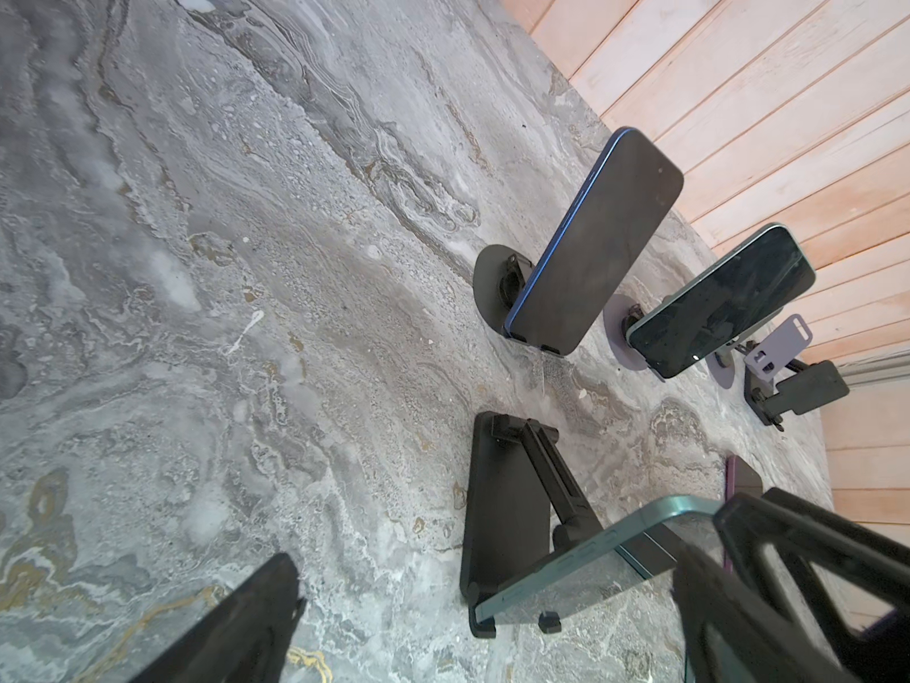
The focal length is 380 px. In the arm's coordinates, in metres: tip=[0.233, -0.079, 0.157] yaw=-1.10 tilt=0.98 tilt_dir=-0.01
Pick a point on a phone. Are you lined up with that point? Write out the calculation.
Phone: pixel (630, 190)
Spot straight below the gripper: (332, 533)
Gap right in the image ≈ 0.125 m
Gap up in the image ≈ 0.186 m
Image right, in the arm's axes = (cos(yaw), sin(yaw)) = (cos(-1.10), sin(-1.10)) = (0.454, -0.891)
Image up, in the arm's axes = (-sin(yaw), cos(yaw)) = (0.891, 0.454)
Move = gap right × image right + gap up × image up = 0.125 × (0.454, -0.891) + 0.186 × (0.891, 0.454) = (0.222, -0.027) m
Goal = tip + move = (0.233, -0.079) + (0.222, -0.027) = (0.455, -0.106) m
Length of the move = √(0.222² + (-0.027)²) = 0.224 m
Lined up (within 0.02 m)? 0.224 ≥ 0.02, so no
